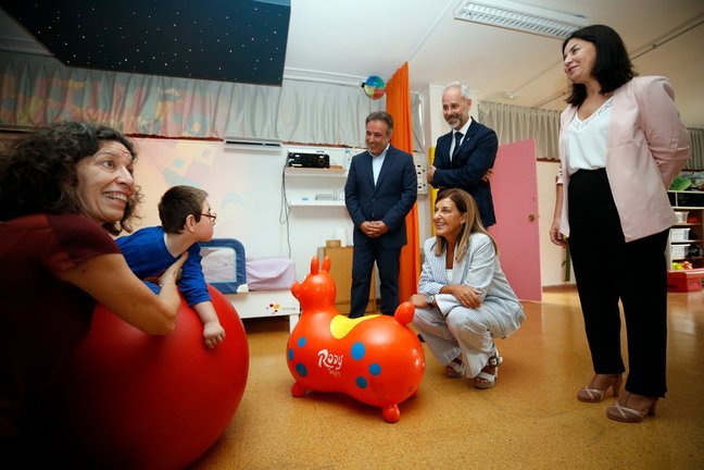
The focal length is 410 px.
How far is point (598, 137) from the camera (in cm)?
163.0
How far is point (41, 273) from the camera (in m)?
0.932
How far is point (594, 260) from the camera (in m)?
1.693
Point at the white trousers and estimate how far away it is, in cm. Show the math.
Pixel: (463, 334)
Edge pixels: (415, 326), (512, 332)
Size in pixels = √((512 - 415)² + (332 - 326)²) = 97 px
Actual size ≈ 44.0 cm
Depth = focal length · actual size / size in pixels = 410 · 44.0 / 97 = 186.0 cm
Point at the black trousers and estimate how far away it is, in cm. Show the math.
Pixel: (616, 284)
Edge pixels: (586, 171), (649, 395)
Size in pixels = √((649 - 586)² + (395 - 171)²) = 233 px
Actual size ≈ 91.5 cm
Depth = focal length · actual size / size in pixels = 410 · 91.5 / 233 = 161.0 cm
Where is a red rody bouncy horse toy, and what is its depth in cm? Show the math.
Pixel: (352, 349)
Edge pixels: (291, 291), (415, 393)
Size in pixels = √((415 - 291)² + (393 - 291)²) = 161 px
Actual size ≈ 64.9 cm
Depth = focal length · actual size / size in pixels = 410 · 64.9 / 161 = 165.3 cm
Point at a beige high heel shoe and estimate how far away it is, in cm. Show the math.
Pixel: (630, 412)
Edge pixels: (606, 413), (654, 407)
Size in pixels = √((654 - 606)² + (413 - 407)²) = 48 px
Actual size ≈ 18.3 cm
Depth = focal length · actual size / size in pixels = 410 · 18.3 / 48 = 156.3 cm
